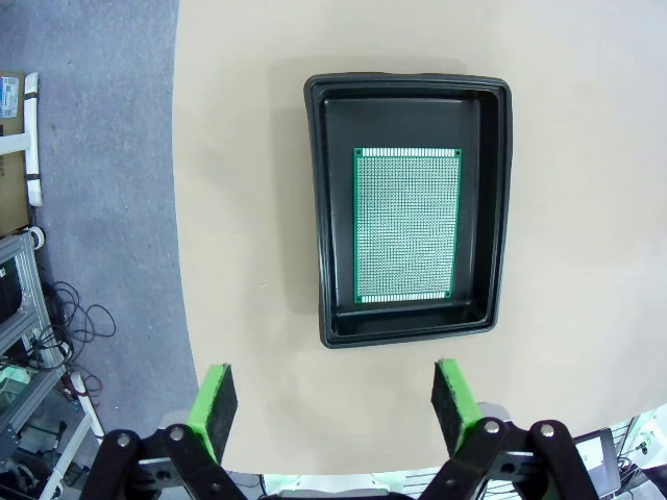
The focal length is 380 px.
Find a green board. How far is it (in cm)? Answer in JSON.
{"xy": [406, 186], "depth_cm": 26.4}
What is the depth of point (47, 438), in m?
1.437
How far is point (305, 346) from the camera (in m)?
0.306
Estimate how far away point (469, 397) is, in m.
0.111
